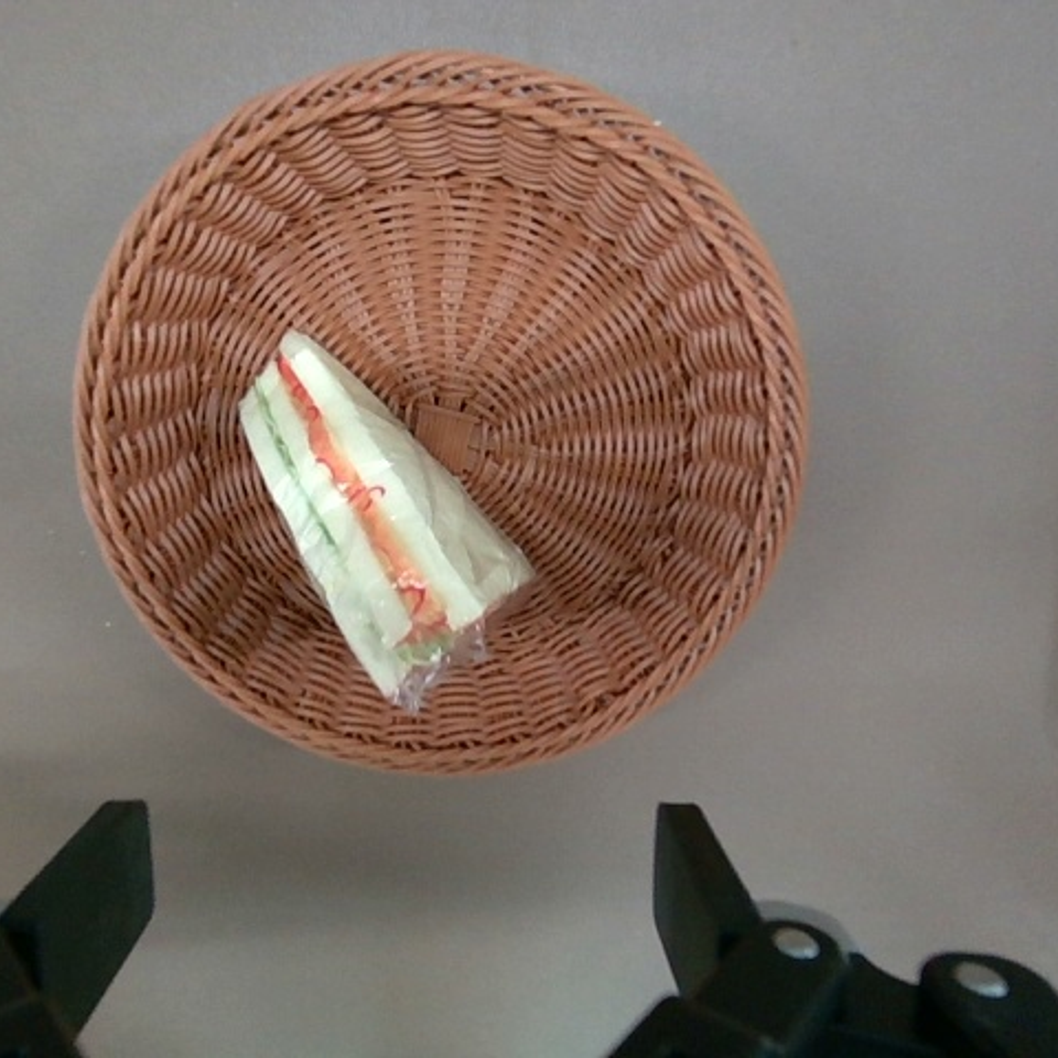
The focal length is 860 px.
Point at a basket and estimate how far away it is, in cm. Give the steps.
Position in the image: (644, 331)
Edge pixels: (184, 157), (698, 671)
Apparent size = sqrt((698 - 184)^2 + (671 - 157)^2) = 727 px
Actual size: about 28.7 cm
Depth = focal length * actual size / apparent size = 860 * 28.7 / 727 = 34.0 cm
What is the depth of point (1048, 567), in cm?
41.8
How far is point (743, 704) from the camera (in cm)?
44.2
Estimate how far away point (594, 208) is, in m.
0.341
